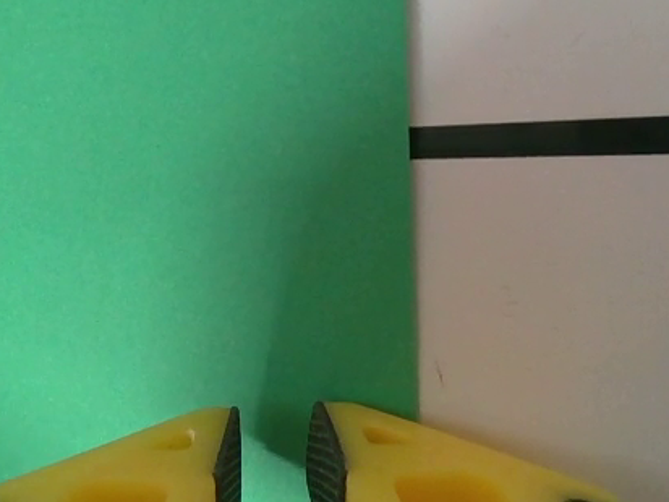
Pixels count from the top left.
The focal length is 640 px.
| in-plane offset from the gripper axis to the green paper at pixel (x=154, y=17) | Left 0.019 m and up 0.055 m |
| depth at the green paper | 0.094 m |
